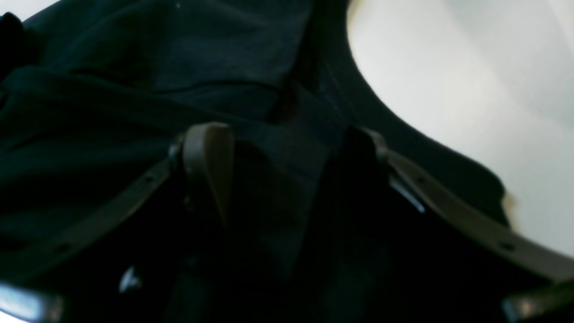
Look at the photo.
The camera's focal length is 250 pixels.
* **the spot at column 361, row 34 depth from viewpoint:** 0.148 metres
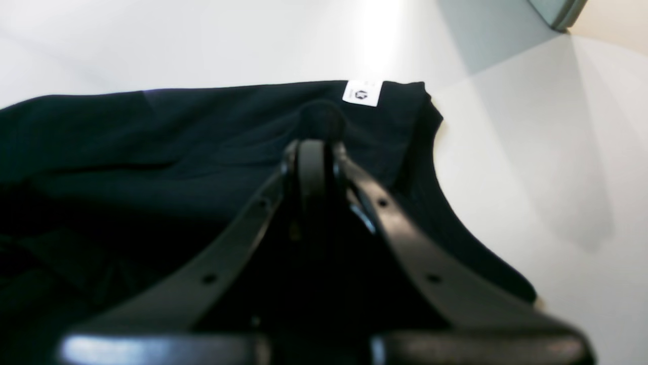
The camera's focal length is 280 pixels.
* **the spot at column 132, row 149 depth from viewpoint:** 0.214 metres
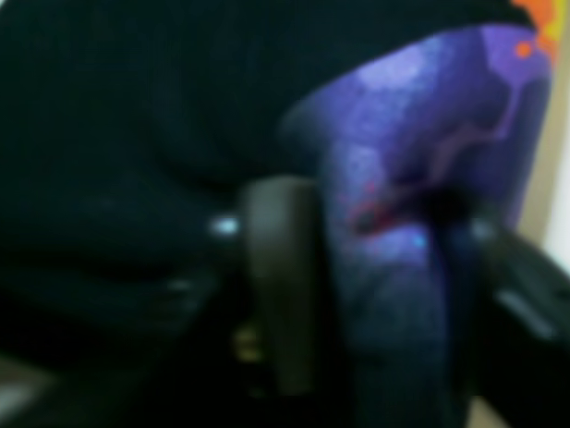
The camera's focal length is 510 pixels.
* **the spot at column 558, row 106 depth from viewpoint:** 0.142 metres
